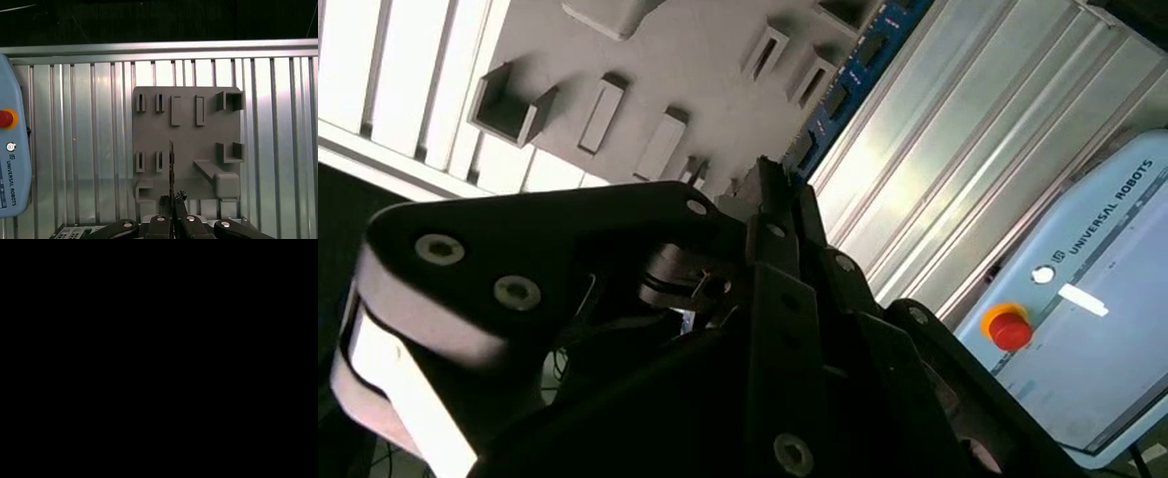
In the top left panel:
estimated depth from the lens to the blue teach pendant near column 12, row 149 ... 341 mm
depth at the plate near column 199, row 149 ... 377 mm
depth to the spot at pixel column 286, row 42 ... 388 mm
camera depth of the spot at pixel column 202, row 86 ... 386 mm
